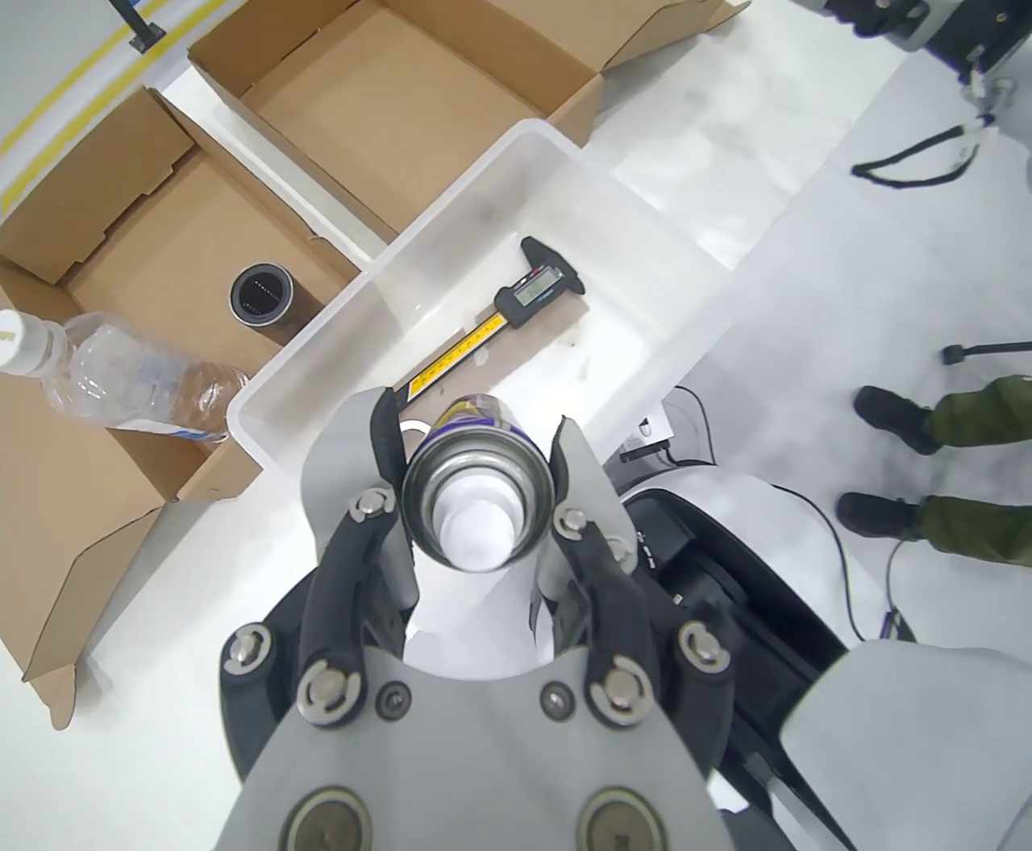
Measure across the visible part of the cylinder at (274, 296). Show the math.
Real span ≈ 4.8 cm
Edges: (247, 325), (293, 278)
Span in the image = √((293 − 247)² + (325 − 278)²) = 66 px
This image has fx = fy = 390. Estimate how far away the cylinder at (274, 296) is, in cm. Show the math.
Depth = focal length × real span ÷ span in the image = 390 × 4.8 ÷ 66 = 28.4 cm
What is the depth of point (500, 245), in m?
0.348
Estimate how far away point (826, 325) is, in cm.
110.0
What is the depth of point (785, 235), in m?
1.148
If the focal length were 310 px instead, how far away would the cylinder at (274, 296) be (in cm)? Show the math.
Depth = focal length × real span ÷ span in the image = 310 × 4.8 ÷ 66 = 22.5 cm
